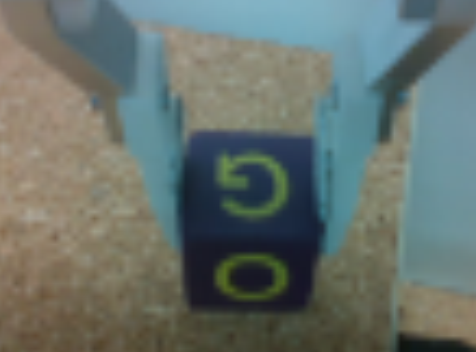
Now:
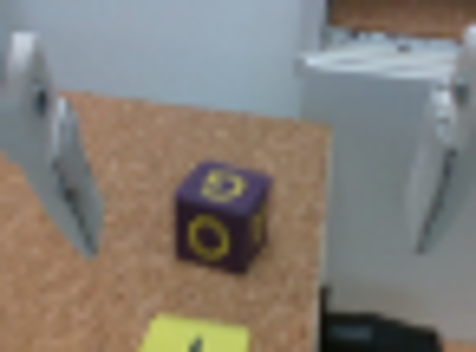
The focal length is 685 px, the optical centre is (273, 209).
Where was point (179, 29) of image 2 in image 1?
out of view
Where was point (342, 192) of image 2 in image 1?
[425, 140]
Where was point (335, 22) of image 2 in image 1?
out of view
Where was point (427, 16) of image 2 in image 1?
out of view
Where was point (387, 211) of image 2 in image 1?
out of view
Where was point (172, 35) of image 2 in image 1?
out of view
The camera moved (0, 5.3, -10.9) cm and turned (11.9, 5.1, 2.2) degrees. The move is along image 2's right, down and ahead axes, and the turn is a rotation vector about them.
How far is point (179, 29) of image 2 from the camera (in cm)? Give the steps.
In image 1: out of view, so can't triangulate
Estimated depth ≈ 72.6 cm
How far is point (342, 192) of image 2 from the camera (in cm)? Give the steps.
In image 1: (425, 140)
Lens distortion: small
Corrected for the turn = (425, 140) rotated by (-11.9, -5.1, -2.2) degrees = (362, 278)
Disparity in y = 278 − 192 = 86 px
Pixels from centre = 278 − 209 = 69 px
Depth = (focal length × move down − pixels from centre × move ahead) / disparity = (685 × 5.3 − 69 × (-10.9)) / 86 = (3630.5 − (-752.1)) / 86 = 4382.6 / 86 = 51.0 cm
